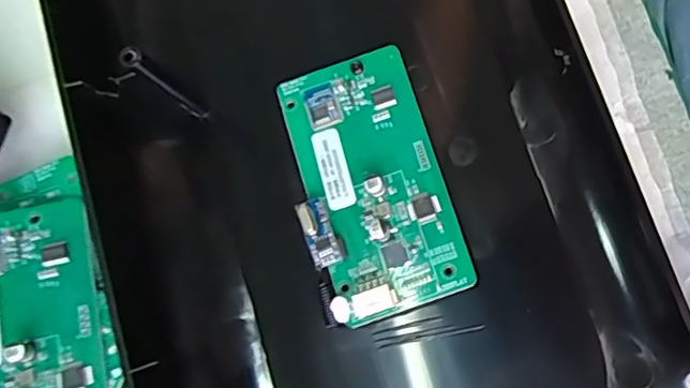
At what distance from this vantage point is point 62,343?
229 millimetres

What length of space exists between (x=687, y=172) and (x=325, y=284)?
5.40 inches

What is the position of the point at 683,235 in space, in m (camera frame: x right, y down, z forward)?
(0.121, 0.014, 0.202)

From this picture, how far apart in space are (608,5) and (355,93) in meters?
0.104

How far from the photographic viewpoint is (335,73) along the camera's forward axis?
0.235 meters

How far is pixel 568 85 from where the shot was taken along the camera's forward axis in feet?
0.682

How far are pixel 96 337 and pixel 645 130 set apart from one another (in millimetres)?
208

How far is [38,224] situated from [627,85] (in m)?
0.218

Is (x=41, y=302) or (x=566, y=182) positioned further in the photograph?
(x=41, y=302)

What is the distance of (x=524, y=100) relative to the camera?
0.221 metres

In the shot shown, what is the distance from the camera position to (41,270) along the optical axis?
0.778ft

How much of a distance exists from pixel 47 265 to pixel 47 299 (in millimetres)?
12

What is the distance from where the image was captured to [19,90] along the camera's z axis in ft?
0.920

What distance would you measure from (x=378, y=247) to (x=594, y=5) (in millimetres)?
126

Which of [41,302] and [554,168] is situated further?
[41,302]

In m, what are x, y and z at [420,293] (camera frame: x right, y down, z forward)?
(0.026, 0.034, 0.207)

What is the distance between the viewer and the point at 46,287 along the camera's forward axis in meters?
0.236

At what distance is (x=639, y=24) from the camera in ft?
0.740

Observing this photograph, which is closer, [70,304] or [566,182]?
[566,182]

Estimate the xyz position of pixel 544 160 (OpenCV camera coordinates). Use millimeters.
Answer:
(73, -12, 215)

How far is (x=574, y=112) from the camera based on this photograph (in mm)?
208
